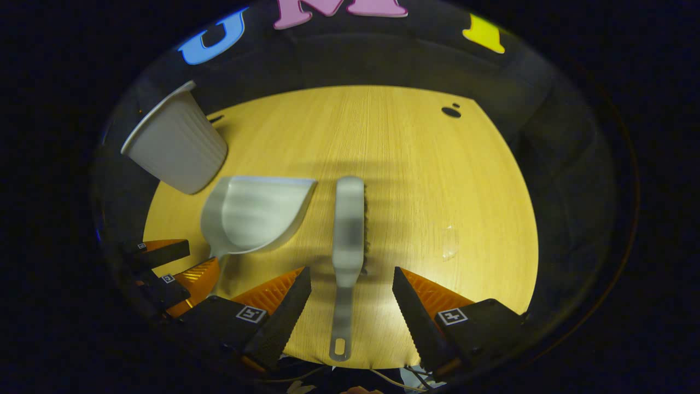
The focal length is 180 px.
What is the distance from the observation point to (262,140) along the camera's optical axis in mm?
314

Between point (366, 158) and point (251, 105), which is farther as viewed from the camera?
point (251, 105)

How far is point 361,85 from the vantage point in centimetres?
40.2

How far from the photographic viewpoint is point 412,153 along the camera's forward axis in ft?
0.89

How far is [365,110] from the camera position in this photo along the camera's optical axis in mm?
333

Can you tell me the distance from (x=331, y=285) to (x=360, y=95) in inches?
18.23

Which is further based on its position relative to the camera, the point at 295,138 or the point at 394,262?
the point at 295,138

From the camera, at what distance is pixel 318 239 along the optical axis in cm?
22.2

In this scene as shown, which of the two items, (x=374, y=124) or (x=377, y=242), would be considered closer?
(x=377, y=242)

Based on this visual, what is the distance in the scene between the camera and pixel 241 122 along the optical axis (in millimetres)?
364

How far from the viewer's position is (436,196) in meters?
0.24

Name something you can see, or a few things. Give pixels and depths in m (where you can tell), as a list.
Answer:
- small clear scrap (449, 243)
- broom (349, 230): 0.191 m

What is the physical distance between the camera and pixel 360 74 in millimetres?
368

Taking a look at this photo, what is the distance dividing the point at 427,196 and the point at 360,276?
0.16m

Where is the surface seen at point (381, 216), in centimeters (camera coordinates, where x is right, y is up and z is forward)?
(4.0, -2.4, 22.9)

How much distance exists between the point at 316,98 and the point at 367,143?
0.24 meters

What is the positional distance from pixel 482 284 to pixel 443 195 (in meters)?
0.17

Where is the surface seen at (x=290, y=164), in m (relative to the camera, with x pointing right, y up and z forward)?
(-0.103, 0.071, 0.278)
